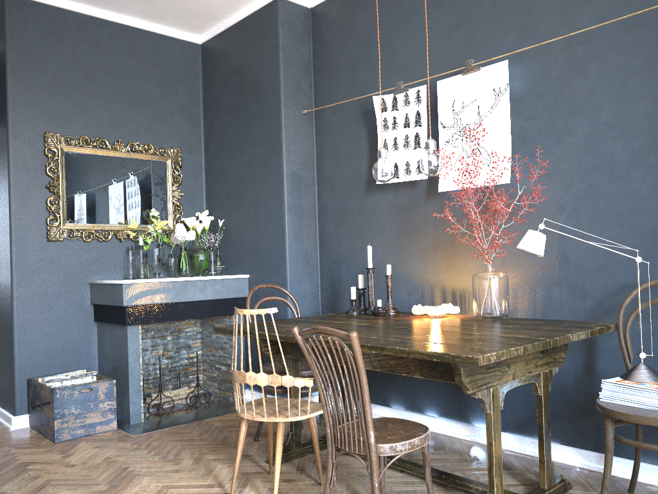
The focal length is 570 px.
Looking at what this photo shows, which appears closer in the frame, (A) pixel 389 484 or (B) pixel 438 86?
(A) pixel 389 484

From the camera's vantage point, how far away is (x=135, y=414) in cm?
383

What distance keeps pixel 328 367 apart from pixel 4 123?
3221mm

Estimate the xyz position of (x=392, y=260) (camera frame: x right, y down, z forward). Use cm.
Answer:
(42, 3, 370)

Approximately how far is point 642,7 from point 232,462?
2971 mm

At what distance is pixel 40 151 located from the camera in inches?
157

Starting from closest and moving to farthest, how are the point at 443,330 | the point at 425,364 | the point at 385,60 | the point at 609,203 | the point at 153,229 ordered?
the point at 425,364, the point at 443,330, the point at 609,203, the point at 385,60, the point at 153,229

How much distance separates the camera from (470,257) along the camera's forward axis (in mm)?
3266

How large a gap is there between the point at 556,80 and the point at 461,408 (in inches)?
73.7

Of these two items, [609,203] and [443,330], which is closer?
[443,330]

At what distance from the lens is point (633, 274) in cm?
262

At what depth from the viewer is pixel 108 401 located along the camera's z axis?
12.1 ft

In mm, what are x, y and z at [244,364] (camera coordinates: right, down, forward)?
(-655, 838, 4417)

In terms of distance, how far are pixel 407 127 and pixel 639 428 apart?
204 cm

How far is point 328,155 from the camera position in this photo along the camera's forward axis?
4.15m

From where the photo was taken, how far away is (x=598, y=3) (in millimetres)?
2716

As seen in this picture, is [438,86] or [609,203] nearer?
[609,203]

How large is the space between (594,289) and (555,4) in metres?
1.44

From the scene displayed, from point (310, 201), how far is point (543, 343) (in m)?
2.44

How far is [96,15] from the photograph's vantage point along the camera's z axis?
427 centimetres

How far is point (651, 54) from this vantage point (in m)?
2.55

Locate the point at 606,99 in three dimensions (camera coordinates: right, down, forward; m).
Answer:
(1.31, -0.74, 2.70)

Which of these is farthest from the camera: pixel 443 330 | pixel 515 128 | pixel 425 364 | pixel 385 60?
pixel 385 60
